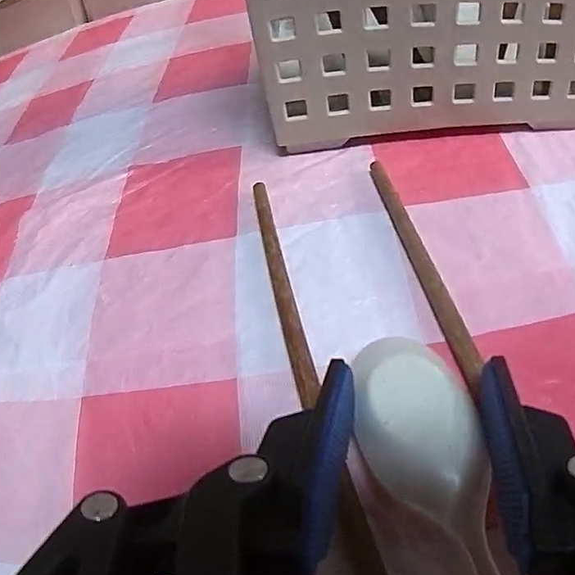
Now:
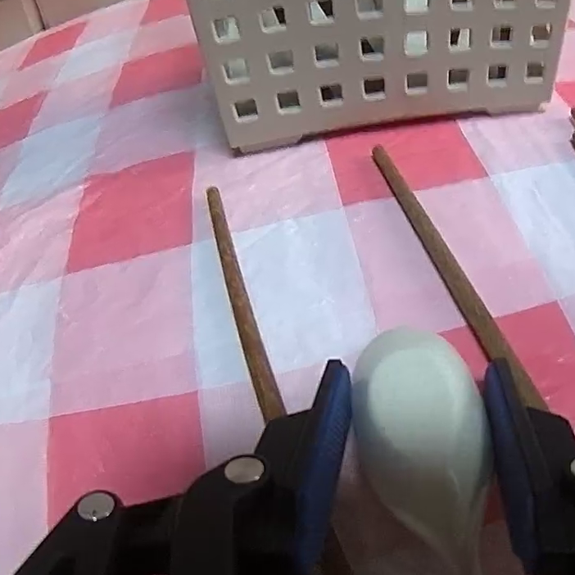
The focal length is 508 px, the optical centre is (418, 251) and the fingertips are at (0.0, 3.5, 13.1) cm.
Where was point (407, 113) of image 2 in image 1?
[453, 122]
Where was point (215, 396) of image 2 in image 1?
[254, 384]
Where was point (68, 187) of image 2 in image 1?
[112, 174]
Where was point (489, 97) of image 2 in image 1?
[532, 112]
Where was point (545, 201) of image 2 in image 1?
out of view
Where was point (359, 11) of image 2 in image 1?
[413, 21]
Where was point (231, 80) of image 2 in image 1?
[284, 80]
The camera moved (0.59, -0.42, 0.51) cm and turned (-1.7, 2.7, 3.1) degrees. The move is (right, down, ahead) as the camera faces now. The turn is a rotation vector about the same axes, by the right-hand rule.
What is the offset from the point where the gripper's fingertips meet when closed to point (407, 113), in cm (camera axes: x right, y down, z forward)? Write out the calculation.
Match in image 1: (453, 122)
Lens distortion: small
Corrected for the turn = (453, 122) rotated by (1.7, -2.7, -3.1) degrees = (422, 105)
Parallax in x = 422 - 407 = 15 px
Pixels from centre = 422 - 418 = 4 px
Depth = (focal length × move right - pixels from centre × move ahead) / parallax = (508 × 0.59 - 4 × 0.51) / 15 = (299.72 - 2.04) / 15 = 297.68 / 15 = 19.8 cm
Right of the camera ≈ -0.4 cm
Down from the camera ≈ -5.6 cm
Offset = (right, down, depth) - fingertips = (-0.4, -5.6, 19.8) - (0.0, 3.5, 13.1) = (-0.4, -9.1, 6.7) cm
Between the fingers? no
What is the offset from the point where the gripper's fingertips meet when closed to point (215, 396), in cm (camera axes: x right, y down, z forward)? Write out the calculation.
Match in image 1: (254, 384)
Lens distortion: too large to triangulate
Depth by eye ≈ 13.2 cm
Right of the camera ≈ -5.8 cm
Down from the camera ≈ 4.1 cm
Offset = (right, down, depth) - fingertips = (-5.8, 4.1, 13.2) - (0.0, 3.5, 13.1) = (-5.8, 0.6, 0.1) cm
Between the fingers? no
